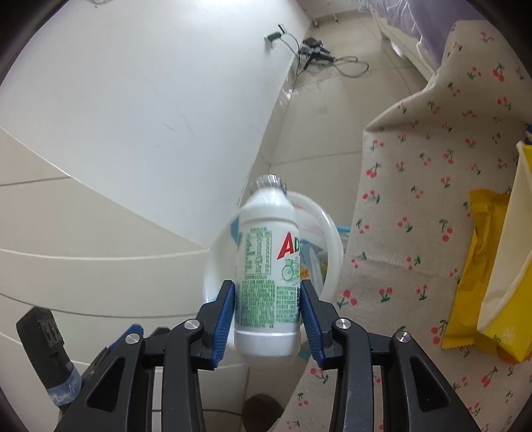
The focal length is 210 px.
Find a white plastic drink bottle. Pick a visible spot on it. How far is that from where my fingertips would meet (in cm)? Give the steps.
Where the fingertips would meet: pixel (269, 290), depth ≈ 12.9 cm
White plastic drink bottle: pixel (266, 309), depth ≈ 9.6 cm
Ahead = object depth - fingertip depth = 9.6 - 12.9 = -3.3 cm
Right of the fingertips ≈ -0.1 cm
Down from the fingertips ≈ 0.1 cm
Straight-line distance = √(ahead² + right² + down²) = √((-3.3)² + (-0.1)² + 0.1²) = 3.3 cm
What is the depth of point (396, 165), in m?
0.16
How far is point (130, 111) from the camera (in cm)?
32.9
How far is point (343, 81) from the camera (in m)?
0.74
